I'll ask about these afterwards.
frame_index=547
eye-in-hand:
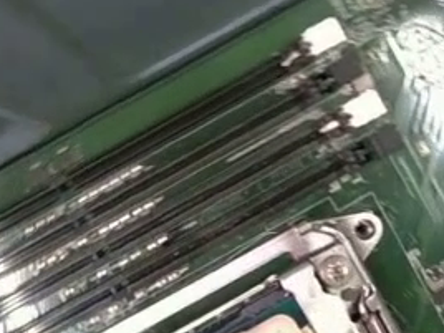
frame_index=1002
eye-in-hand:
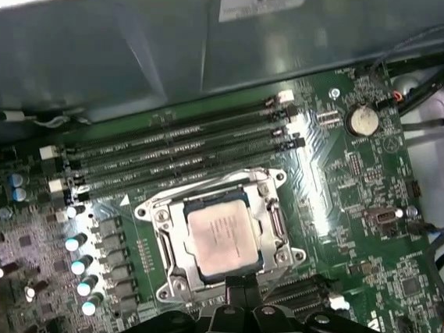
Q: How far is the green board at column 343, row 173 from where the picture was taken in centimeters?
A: 21.5 centimeters.
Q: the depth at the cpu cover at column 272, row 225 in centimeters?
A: 20.3 centimeters.
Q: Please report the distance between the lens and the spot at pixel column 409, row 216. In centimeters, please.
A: 21.8 centimeters.
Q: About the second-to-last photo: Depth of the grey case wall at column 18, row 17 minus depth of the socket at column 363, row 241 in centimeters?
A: -8.2 centimeters.
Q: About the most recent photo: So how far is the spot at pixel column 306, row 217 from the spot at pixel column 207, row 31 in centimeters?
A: 14.5 centimeters.
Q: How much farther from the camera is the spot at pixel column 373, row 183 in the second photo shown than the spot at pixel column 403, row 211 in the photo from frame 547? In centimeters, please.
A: 3.7 centimeters.
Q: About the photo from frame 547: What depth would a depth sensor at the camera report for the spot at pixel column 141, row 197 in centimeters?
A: 17.9 centimeters.
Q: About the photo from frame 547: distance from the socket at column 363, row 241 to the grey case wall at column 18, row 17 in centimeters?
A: 11.5 centimeters.
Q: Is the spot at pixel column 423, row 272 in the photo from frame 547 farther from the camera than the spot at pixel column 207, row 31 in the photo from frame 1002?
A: Yes.
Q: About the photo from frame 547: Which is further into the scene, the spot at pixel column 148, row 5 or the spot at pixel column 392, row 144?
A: The spot at pixel column 392, row 144.
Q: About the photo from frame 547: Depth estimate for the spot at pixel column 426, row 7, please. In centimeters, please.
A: 18.1 centimeters.
